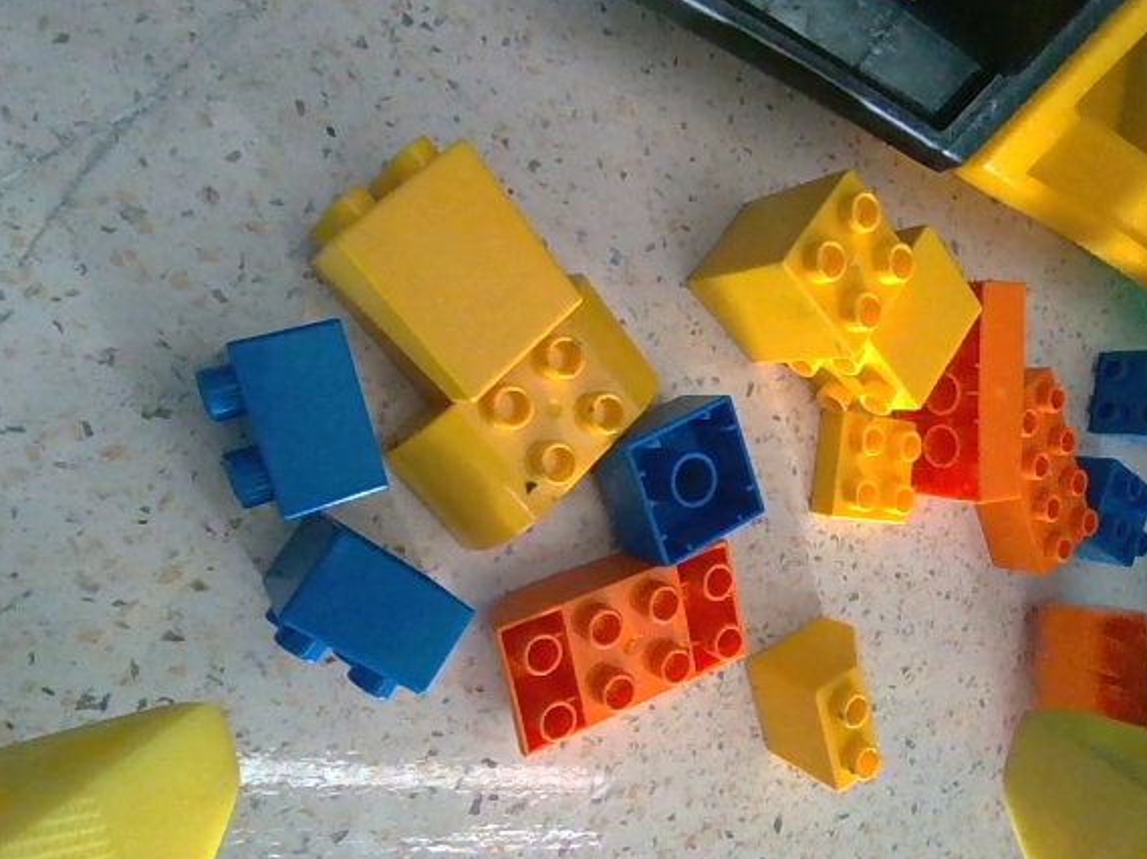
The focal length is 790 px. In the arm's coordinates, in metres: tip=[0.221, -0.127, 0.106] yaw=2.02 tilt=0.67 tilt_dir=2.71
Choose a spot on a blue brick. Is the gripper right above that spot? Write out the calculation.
Blue brick: at (676, 478)
Spot straight below the gripper: (441, 620)
Error right in the image ≈ 0.065 m
Error up in the image ≈ 0.023 m
Image right, in the arm's axes = (cos(yaw), sin(yaw)) = (cos(2.02), sin(2.02)) = (-0.434, 0.901)
Image up, in the arm's axes = (-sin(yaw), cos(yaw)) = (-0.901, -0.434)
Move = error right * image right + error up * image up = 0.065 * (-0.434, 0.901) + 0.023 * (-0.901, -0.434) = (-0.049, 0.049) m
New position = tip + move = (0.221, -0.127) + (-0.049, 0.049) = (0.172, -0.078) m
Distance to move = sqrt((-0.049)^2 + 0.049^2) = 0.069 m
Lined up (within 0.02 m)? 0.069 >= 0.02, so no
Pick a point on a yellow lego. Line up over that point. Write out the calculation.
Yellow lego: at (805, 680)
Spot straight below the gripper: (441, 620)
Error right in the image ≈ 0.102 m
Error up in the image ≈ -0.033 m
Image right, in the arm's axes = (cos(yaw), sin(yaw)) = (cos(2.02), sin(2.02)) = (-0.434, 0.901)
Image up, in the arm's axes = (-sin(yaw), cos(yaw)) = (-0.901, -0.434)
Move = error right * image right + error up * image up = 0.102 * (-0.434, 0.901) + (-0.033) * (-0.901, -0.434) = (-0.015, 0.106) m
New position = tip + move = (0.221, -0.127) + (-0.015, 0.106) = (0.206, -0.021) m
Distance to move = sqrt((-0.015)^2 + 0.106^2) = 0.107 m
Lined up to begin with (within 0.02 m)? 0.107 >= 0.02, so no
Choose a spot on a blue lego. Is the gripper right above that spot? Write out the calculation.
Blue lego: at (291, 380)
Spot straight below the gripper: (441, 620)
Error right in the image ≈ -0.026 m
Error up in the image ≈ 0.046 m
Image right, in the arm's axes = (cos(yaw), sin(yaw)) = (cos(2.02), sin(2.02)) = (-0.434, 0.901)
Image up, in the arm's axes = (-sin(yaw), cos(yaw)) = (-0.901, -0.434)
Move = error right * image right + error up * image up = -0.026 * (-0.434, 0.901) + 0.046 * (-0.901, -0.434) = (-0.030, -0.043) m
New position = tip + move = (0.221, -0.127) + (-0.030, -0.043) = (0.191, -0.170) m
Distance to move = sqrt((-0.030)^2 + (-0.043)^2) = 0.052 m
Lined up (within 0.02 m)? 0.052 >= 0.02, so no
